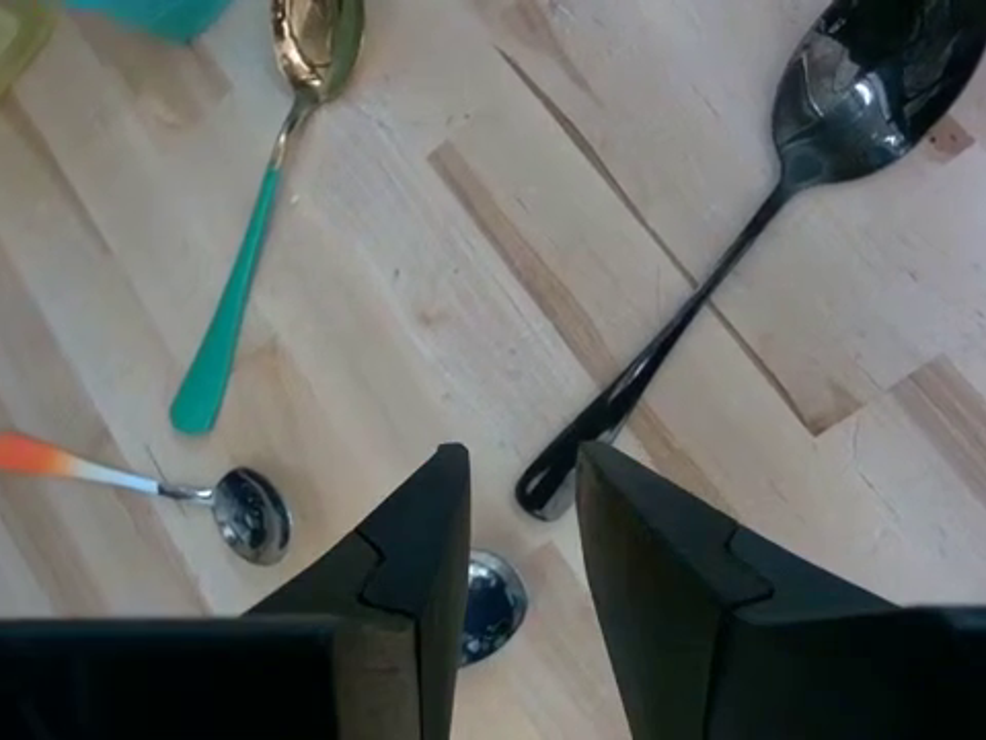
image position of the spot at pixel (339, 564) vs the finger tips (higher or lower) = lower
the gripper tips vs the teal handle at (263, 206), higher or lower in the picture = lower
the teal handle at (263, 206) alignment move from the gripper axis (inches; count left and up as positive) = (+3.6, +0.9)
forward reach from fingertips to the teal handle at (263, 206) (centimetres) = 16.8
